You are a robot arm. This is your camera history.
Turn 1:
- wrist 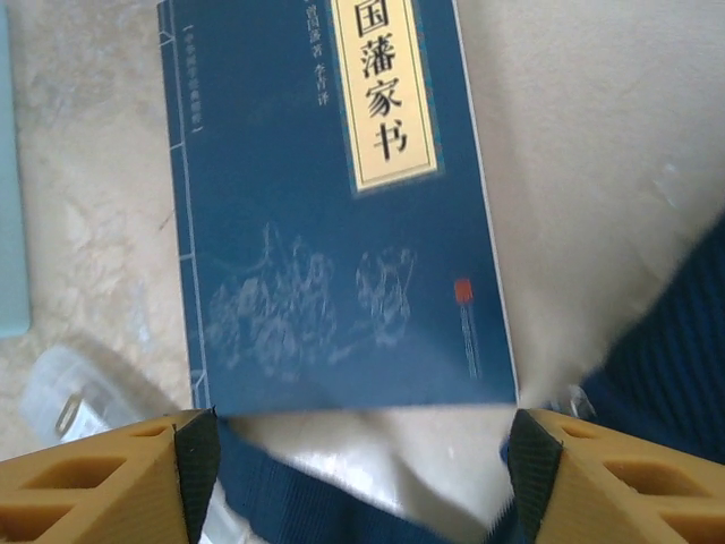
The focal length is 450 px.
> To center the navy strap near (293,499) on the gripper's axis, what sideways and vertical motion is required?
left by 0.021 m, then down by 0.054 m
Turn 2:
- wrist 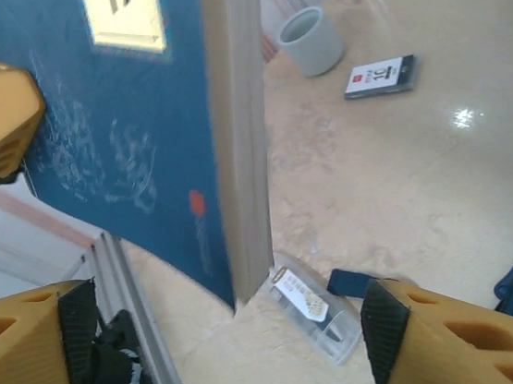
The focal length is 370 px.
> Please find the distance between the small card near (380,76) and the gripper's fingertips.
0.436 m
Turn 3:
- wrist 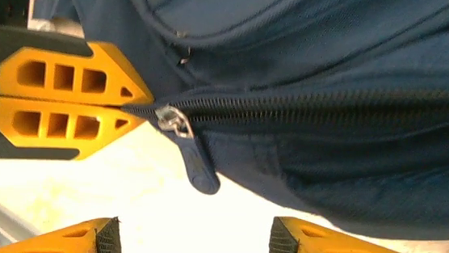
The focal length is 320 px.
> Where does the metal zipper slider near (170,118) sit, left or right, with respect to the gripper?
left
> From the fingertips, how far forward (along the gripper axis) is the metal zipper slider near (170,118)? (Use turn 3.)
0.048 m
